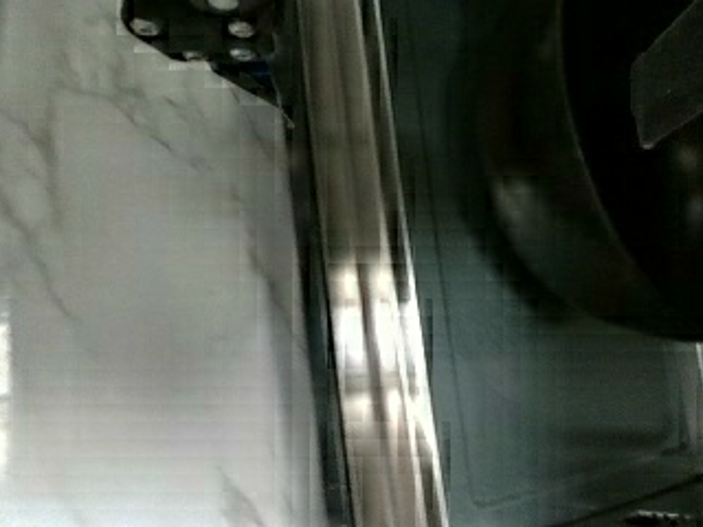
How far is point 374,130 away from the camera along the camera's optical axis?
23.5 cm

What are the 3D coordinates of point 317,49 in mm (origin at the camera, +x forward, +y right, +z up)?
(237, -12, 75)

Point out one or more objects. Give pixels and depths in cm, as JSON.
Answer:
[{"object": "glossy black bowl", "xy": [642, 209], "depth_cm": 32.8}, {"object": "steel bar handle", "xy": [352, 308], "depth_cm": 22.7}]

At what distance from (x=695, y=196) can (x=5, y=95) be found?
29.6 centimetres

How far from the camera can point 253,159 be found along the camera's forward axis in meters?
0.261

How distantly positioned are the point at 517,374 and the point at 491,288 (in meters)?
0.038

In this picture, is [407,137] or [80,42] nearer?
[80,42]

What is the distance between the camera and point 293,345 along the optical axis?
259mm

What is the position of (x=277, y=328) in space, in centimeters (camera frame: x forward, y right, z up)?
(25.6, -2.8, -2.5)

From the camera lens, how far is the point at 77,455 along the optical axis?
0.209 metres

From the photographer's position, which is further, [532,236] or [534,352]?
[534,352]

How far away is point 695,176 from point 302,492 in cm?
23.4

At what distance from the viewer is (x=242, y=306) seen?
24.9 centimetres

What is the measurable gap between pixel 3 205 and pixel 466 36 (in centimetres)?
19.4

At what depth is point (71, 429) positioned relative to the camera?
0.686 ft

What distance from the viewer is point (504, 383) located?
281 millimetres

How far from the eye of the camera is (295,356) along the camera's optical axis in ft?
0.849

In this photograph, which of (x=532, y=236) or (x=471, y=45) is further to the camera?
(x=471, y=45)
